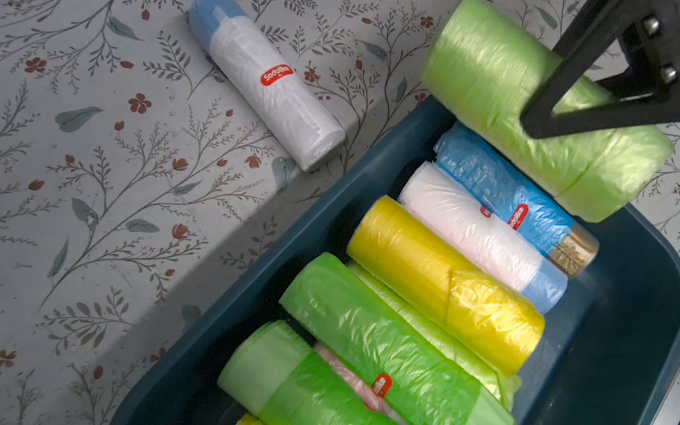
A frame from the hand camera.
the point at (533, 83) camera range (centimetres):
18.1
farther from lens, the point at (164, 384) or the point at (3, 180):
point at (3, 180)
the point at (548, 188) distance from lens (centimetres):
20.0
proximity winner the point at (63, 184) vs the point at (612, 383):
point at (612, 383)
camera-to-point at (321, 91) distance (centimetres):
35.6
measured distance the point at (321, 91) to the point at (612, 383) (centimetres):
33.0
the point at (533, 83)–the point at (63, 184) distance (centimetres):
32.9
